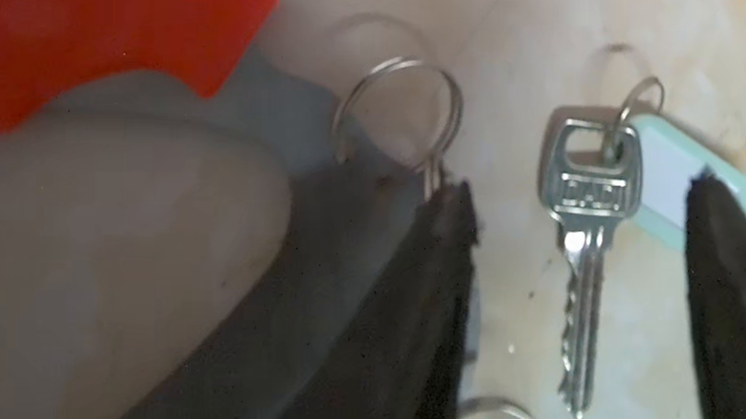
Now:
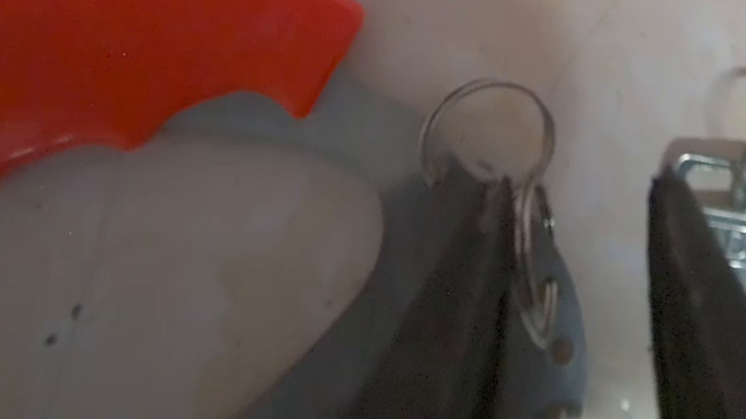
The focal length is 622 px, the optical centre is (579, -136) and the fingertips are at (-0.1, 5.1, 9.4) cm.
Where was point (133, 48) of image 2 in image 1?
[8, 19]
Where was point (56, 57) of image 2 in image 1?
out of view
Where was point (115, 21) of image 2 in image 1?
out of view
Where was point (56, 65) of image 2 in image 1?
out of view
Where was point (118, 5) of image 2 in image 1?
out of view
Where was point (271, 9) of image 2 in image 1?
out of view
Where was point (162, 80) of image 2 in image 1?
[44, 56]
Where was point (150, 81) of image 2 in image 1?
[29, 57]
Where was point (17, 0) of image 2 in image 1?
out of view
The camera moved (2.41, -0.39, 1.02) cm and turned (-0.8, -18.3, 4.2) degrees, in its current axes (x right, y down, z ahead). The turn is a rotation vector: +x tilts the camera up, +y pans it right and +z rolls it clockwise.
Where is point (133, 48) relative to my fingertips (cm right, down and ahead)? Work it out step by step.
Same point in image 1: (8, 19)
Lens distortion: small
Without the rotation = (8, 19) rotated by (0.8, 18.3, -4.2) degrees = (309, 8)
Parallax in x = 309 - 133 = 176 px
Pixels from centre = 309 - 579 = -270 px
Depth = (focal length · move right - pixels from centre · move ahead) / parallax = (622 · 2.41 - (-270) · 1.02) / 176 = (1499.02 - (-275.4)) / 176 = 1774.42 / 176 = 10.1 cm
Right of the camera ≈ -7.3 cm
Down from the camera ≈ 2.8 cm
Offset = (right, down, depth) - fingertips = (-7.3, 2.8, 10.1) - (-0.1, 5.1, 9.4) = (-7.2, -2.3, 0.7) cm
Between the fingers? no
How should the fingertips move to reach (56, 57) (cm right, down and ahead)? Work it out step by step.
Same point in image 1: out of view, so can't triangulate
Depth ≈ 9.9 cm
Right of the camera ≈ -8.4 cm
Down from the camera ≈ 2.9 cm
Offset = (right, down, depth) - fingertips = (-8.4, 2.9, 9.9) - (-0.1, 5.1, 9.4) = (-8.3, -2.2, 0.5) cm
Between the fingers? no
